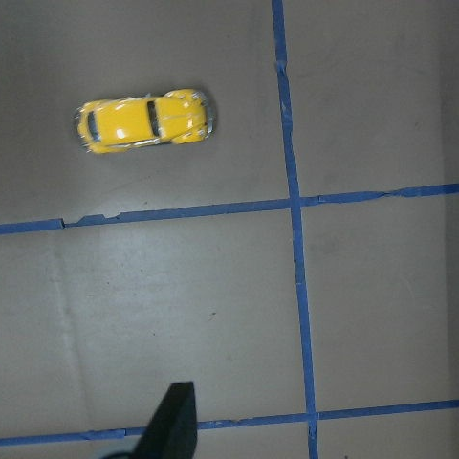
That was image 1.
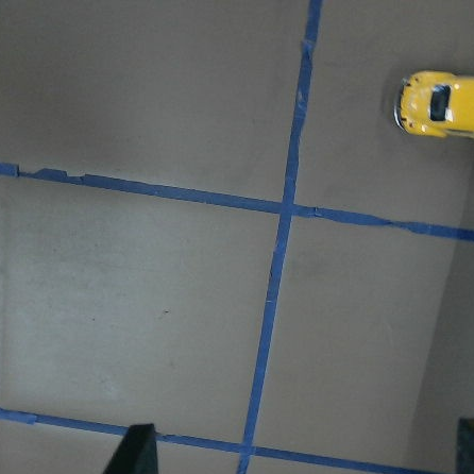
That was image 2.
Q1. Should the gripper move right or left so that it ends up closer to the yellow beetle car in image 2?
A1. Right

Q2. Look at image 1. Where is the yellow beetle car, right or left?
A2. Left

